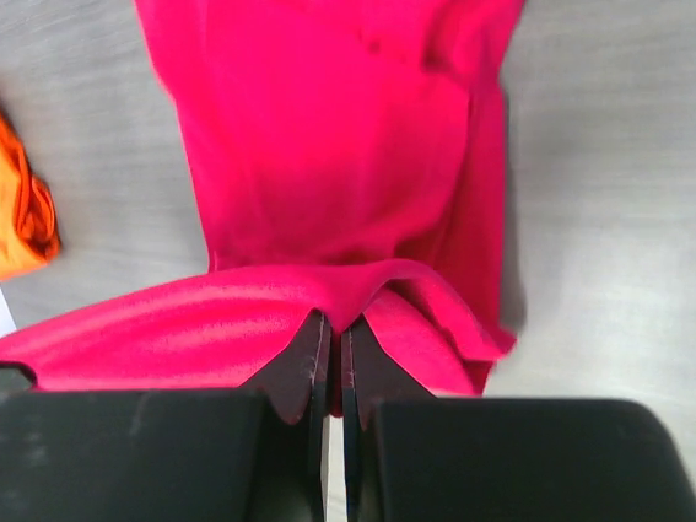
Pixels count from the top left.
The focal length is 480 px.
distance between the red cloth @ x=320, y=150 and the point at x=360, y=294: 14.2cm.
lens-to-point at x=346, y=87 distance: 23.9cm.
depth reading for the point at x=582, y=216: 20.9cm.
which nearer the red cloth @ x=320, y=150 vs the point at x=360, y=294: The point at x=360, y=294.
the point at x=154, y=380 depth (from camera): 22.1cm.
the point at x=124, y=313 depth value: 21.1cm.
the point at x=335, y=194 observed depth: 27.0cm.
